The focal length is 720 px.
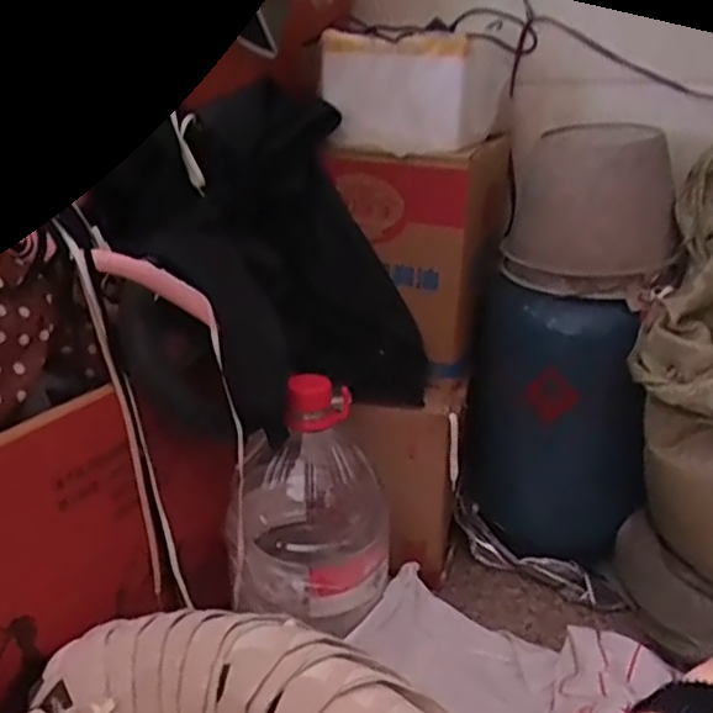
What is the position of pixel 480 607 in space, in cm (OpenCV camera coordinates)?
(20.3, 41.1, 117.2)

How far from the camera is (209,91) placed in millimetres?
1015

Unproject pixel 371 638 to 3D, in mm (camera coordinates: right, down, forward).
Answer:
(21, 390, 991)

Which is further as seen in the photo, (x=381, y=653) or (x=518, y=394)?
(x=518, y=394)

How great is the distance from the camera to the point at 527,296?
3.439 ft

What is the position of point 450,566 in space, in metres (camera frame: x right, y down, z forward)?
(0.165, 0.367, 1.249)

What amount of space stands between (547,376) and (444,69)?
44.7 cm

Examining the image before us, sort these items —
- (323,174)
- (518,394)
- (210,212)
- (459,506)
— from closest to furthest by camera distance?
(210,212) < (323,174) < (518,394) < (459,506)

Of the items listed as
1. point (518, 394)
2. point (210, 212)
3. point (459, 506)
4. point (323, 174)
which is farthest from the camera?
point (459, 506)

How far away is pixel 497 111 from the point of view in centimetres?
109.0

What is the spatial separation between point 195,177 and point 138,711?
2.073 feet

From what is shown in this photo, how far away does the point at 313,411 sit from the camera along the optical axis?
937 millimetres

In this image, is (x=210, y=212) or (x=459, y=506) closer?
(x=210, y=212)

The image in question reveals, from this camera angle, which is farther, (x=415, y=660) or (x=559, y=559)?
(x=559, y=559)

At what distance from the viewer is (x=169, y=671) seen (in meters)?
0.678

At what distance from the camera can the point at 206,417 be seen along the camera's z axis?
91.4 cm

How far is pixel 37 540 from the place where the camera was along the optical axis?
0.707 m

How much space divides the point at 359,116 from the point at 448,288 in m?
0.275

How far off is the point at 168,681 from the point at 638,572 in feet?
2.426

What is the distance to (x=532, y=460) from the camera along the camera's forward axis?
3.896ft

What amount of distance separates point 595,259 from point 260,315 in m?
0.492

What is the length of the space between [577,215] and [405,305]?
0.913 feet

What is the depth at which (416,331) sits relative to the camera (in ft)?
3.577
